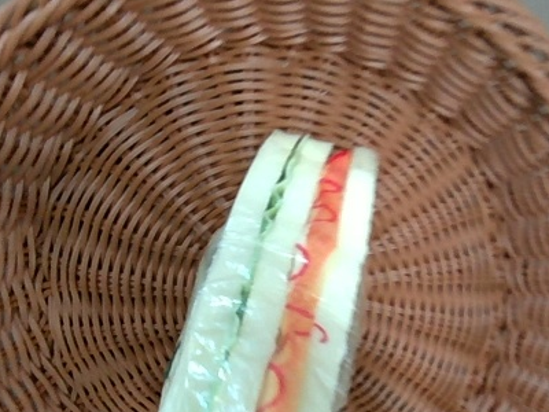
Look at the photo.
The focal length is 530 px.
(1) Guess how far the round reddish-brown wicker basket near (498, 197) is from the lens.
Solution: 23.8 cm.
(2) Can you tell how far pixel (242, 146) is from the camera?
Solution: 24.0 cm.
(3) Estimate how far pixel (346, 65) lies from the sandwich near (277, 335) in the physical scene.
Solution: 13.2 cm.
